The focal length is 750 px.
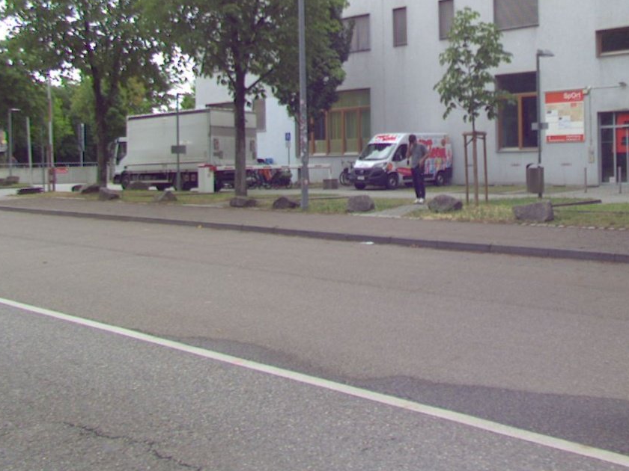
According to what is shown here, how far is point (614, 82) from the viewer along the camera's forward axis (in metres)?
28.8

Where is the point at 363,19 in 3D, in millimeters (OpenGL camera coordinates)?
(2606, 11058, -38423)

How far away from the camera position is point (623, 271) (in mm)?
8624

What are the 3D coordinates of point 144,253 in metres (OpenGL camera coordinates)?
(-2.61, -0.26, -12.11)

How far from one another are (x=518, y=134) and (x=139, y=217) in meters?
22.0

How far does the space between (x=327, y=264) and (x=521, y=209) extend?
17.7ft

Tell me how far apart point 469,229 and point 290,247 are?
10.1 ft

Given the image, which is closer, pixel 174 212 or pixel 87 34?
pixel 174 212

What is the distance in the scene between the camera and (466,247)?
11363 millimetres

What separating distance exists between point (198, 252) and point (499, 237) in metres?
4.70

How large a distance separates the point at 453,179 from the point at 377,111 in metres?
5.84

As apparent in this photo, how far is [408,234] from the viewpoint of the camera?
40.4ft

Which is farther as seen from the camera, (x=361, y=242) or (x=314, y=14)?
(x=314, y=14)

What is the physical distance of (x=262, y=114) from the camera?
44.6m

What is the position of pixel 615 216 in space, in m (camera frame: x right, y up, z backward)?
(5.45, 0.31, -13.04)

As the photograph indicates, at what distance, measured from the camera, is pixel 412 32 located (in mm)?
35954

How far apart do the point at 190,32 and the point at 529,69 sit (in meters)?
15.5

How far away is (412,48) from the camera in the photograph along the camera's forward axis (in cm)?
3605

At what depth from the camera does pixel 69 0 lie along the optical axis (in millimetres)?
25148

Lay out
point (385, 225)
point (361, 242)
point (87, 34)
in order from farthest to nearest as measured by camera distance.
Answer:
point (87, 34)
point (385, 225)
point (361, 242)

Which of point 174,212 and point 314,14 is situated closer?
point 174,212

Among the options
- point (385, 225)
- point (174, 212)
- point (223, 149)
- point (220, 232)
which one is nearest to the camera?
point (385, 225)

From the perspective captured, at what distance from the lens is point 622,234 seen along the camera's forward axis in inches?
433
